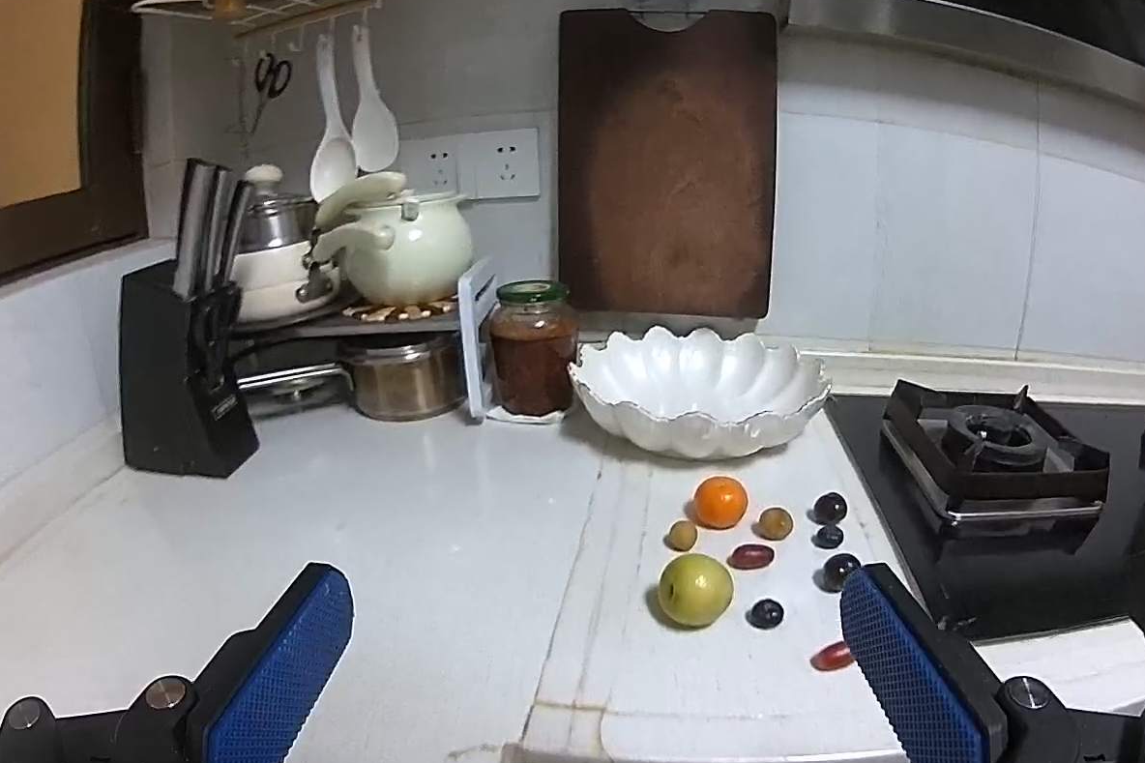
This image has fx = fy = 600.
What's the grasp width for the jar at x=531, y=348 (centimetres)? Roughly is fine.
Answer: Close to 10 cm.
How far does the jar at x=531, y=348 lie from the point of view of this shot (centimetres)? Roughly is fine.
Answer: 65 cm or so.
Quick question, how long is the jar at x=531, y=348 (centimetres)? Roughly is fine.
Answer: My estimate is 16 cm.
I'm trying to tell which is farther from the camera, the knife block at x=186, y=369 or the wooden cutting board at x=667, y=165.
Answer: The wooden cutting board lies farther out.
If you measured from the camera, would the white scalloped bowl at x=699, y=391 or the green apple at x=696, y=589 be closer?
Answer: Should be the green apple.
